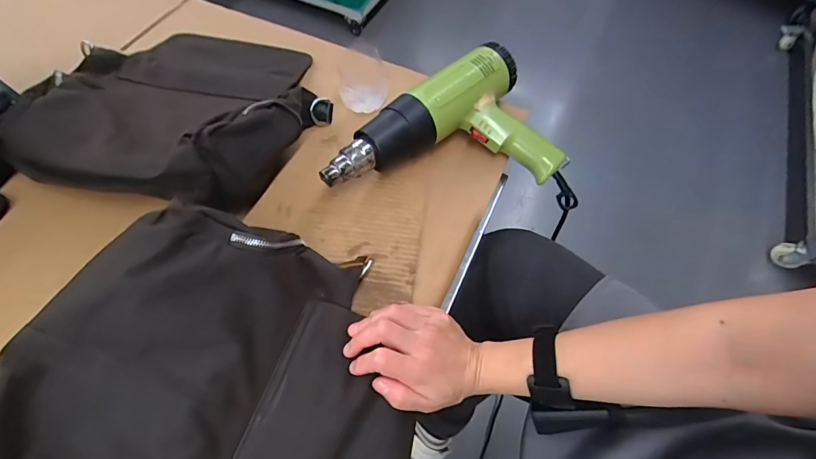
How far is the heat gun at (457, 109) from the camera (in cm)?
47.8
